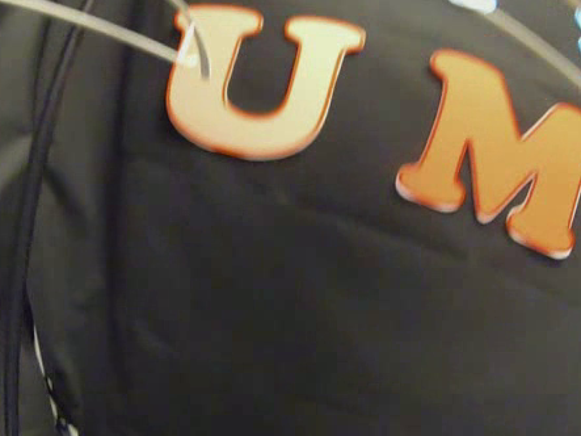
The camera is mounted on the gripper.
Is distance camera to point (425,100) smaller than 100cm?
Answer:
yep
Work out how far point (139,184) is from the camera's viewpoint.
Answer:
68.0cm
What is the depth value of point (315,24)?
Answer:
60.4cm
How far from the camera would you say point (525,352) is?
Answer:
62.0cm
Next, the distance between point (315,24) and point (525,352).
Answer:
69.1cm
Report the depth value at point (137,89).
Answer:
66.1cm
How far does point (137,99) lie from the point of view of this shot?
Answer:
66.2cm
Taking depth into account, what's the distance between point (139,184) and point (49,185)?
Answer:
17.7cm
